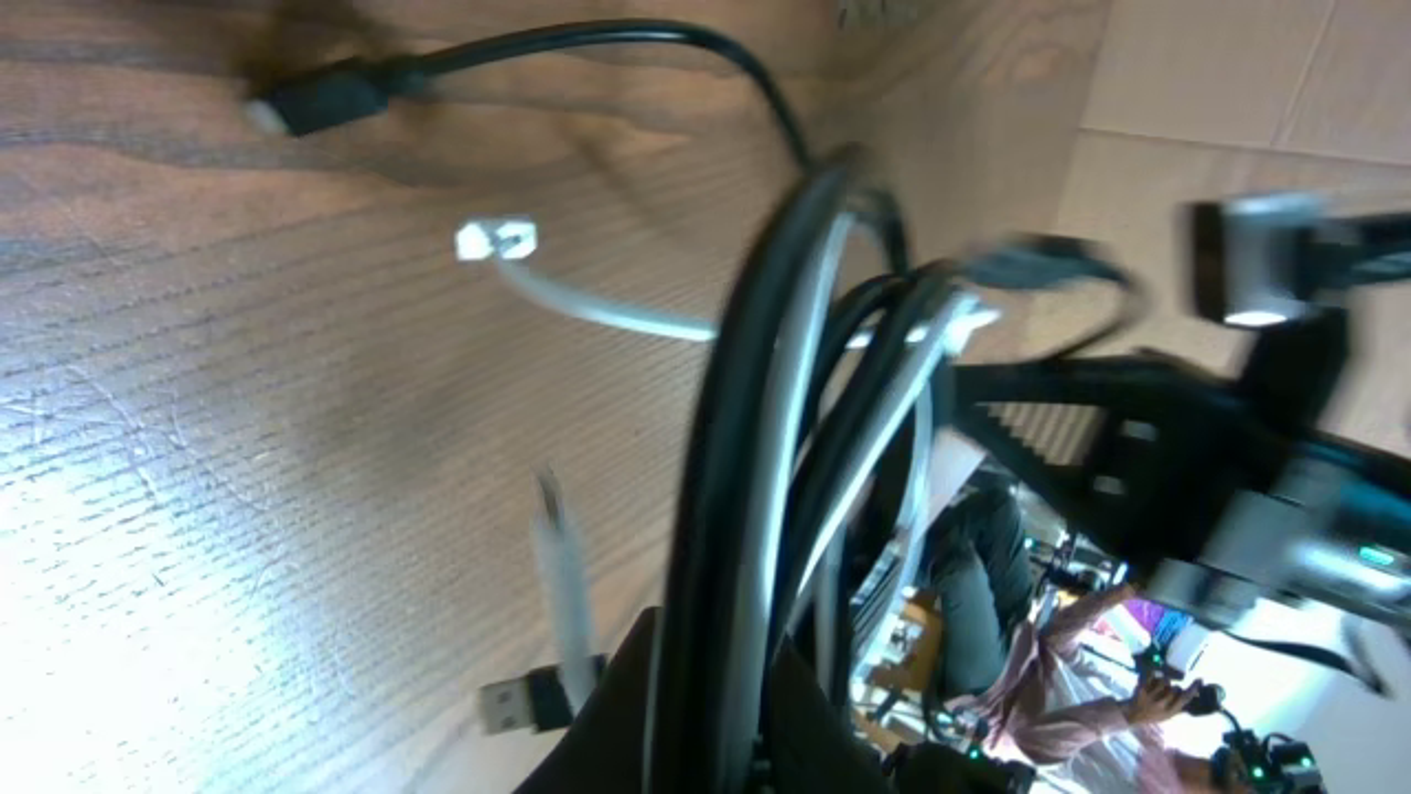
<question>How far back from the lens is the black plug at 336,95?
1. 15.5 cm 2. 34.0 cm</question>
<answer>1</answer>
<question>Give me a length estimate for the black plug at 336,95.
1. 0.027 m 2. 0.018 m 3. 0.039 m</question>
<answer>3</answer>
